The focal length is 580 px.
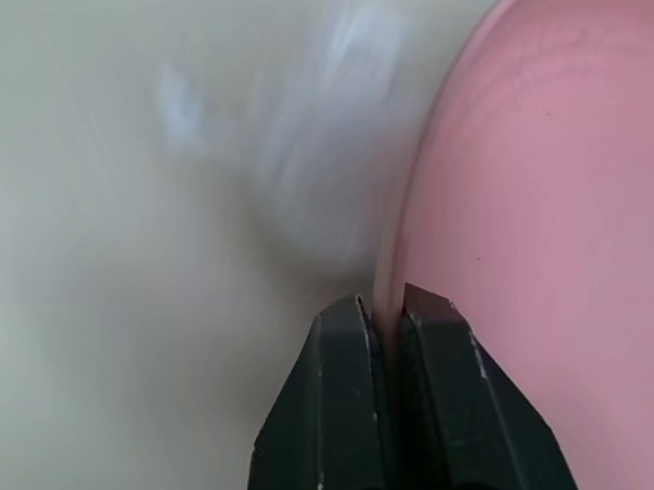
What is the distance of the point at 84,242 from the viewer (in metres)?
0.144

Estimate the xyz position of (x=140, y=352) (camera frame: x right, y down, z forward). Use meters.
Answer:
(-0.047, 0.027, 0.143)

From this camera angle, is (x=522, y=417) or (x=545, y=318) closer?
(x=522, y=417)

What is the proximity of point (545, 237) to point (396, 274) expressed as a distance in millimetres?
65

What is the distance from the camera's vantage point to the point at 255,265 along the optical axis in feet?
0.528

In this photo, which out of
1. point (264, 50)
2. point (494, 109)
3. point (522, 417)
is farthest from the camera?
point (264, 50)

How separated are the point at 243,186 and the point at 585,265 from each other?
0.091 metres

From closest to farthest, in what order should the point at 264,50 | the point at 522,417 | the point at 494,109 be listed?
the point at 522,417 < the point at 494,109 < the point at 264,50

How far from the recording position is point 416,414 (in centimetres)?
6.8

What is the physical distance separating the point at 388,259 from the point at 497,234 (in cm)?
5.0

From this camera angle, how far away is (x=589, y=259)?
141 millimetres

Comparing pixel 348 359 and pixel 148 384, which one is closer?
pixel 348 359

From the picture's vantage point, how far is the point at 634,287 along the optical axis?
0.149 meters

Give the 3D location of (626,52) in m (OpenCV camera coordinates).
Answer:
(0.075, -0.048, 0.148)

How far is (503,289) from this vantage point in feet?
0.410

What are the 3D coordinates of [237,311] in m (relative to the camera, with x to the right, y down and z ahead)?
(-0.024, 0.018, 0.156)

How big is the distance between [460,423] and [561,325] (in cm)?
8.1

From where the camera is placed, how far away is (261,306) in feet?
0.522

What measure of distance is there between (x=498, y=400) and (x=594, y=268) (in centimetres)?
9.0

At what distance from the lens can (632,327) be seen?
5.77 inches

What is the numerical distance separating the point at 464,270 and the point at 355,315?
4.7 cm

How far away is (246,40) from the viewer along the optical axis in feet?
0.571

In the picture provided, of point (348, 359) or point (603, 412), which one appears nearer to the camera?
point (348, 359)
